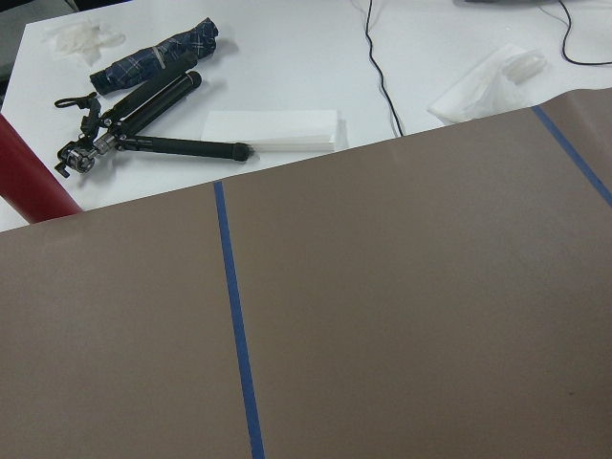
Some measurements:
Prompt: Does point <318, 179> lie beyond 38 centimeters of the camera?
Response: Yes.

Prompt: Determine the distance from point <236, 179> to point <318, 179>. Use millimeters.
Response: 98 millimeters.

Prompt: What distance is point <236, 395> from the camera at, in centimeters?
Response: 38.8 centimeters.

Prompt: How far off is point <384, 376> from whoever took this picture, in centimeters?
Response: 38.5 centimeters.

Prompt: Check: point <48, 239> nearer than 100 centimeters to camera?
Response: Yes.

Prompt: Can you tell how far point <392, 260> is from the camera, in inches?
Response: 17.6 inches.

